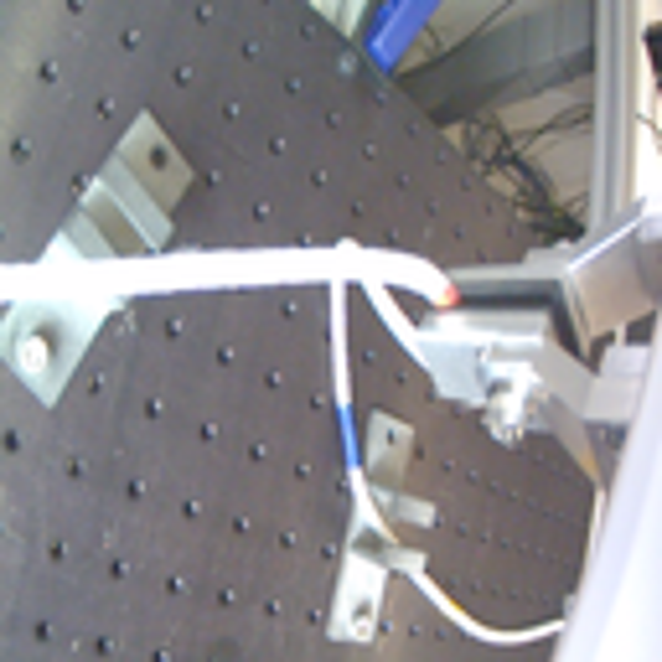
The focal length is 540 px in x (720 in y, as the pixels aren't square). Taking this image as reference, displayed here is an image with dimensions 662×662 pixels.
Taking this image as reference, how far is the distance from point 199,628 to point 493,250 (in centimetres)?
24.2

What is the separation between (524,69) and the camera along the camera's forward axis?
0.87 meters

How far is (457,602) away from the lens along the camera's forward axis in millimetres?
316

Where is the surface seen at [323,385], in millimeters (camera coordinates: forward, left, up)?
(253, 1, -19)

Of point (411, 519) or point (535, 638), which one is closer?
point (411, 519)

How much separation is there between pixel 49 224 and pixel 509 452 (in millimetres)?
294

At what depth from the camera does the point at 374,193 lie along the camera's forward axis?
27.3 centimetres

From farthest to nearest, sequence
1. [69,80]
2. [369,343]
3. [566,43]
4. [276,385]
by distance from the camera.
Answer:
[566,43] > [369,343] > [276,385] > [69,80]

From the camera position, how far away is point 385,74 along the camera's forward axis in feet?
0.92

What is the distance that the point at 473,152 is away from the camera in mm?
1541

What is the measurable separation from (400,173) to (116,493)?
0.612 feet

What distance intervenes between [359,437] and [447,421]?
0.07 m

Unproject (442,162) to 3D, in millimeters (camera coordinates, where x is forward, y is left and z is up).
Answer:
(305, -67, 73)

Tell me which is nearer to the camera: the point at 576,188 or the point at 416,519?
the point at 416,519

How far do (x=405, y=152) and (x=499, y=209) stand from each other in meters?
0.09

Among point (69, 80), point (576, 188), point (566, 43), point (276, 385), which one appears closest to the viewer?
point (69, 80)

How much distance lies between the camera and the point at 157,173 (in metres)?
0.20

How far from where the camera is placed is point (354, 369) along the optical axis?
0.866ft

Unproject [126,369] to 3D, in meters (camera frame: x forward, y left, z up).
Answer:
(0.197, 0.076, -0.011)

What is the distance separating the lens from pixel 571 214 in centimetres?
159.0

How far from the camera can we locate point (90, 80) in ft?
0.61

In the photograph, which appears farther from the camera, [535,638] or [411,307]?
[535,638]

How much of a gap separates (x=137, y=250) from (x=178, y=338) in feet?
0.11
